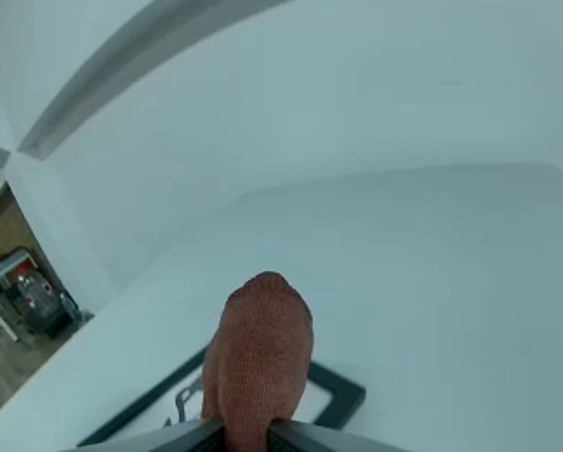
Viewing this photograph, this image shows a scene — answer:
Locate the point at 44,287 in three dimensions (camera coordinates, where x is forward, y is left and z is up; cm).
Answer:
(168.6, 202.1, -41.6)

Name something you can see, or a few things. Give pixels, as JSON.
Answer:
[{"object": "reddish-brown cloth", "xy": [264, 350]}]

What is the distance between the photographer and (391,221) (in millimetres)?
449

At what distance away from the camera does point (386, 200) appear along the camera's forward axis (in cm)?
54.8

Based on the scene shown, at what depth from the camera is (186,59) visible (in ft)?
2.917

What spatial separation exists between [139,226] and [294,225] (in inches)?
43.92

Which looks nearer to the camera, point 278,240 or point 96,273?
point 278,240

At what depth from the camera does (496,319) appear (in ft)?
0.670

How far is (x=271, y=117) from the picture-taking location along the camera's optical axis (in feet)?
2.918

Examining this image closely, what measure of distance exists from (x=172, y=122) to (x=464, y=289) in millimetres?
1095

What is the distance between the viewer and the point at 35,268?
183.6 centimetres

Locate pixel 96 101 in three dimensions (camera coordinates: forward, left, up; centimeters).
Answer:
(108.4, 85.5, 64.6)

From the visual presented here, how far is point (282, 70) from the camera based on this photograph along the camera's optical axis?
32.17 inches

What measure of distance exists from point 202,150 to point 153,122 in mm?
264

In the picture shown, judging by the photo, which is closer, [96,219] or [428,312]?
[428,312]

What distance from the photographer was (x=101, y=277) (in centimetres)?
164.4

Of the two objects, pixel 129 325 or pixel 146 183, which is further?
pixel 146 183

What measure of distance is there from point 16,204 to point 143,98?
6.875 ft
